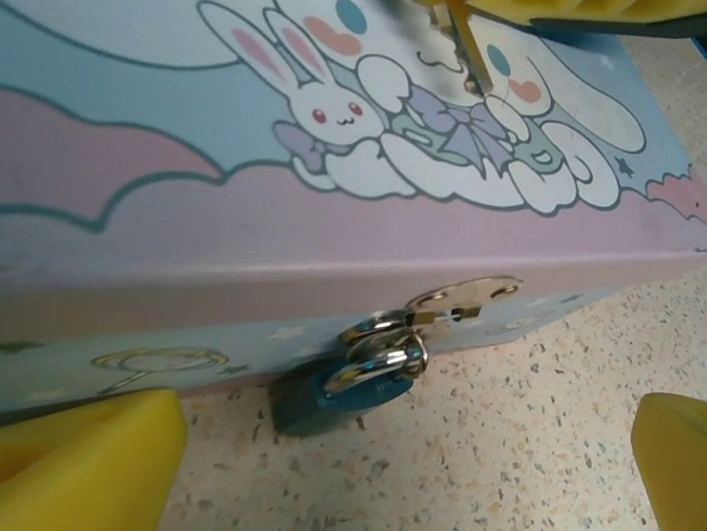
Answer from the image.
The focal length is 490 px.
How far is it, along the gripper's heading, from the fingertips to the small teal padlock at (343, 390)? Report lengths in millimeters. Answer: 5 millimeters or so.
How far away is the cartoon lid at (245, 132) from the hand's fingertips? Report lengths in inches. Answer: It measures 2.4 inches.
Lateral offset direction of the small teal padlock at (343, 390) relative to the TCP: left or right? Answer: Confirmed: left.
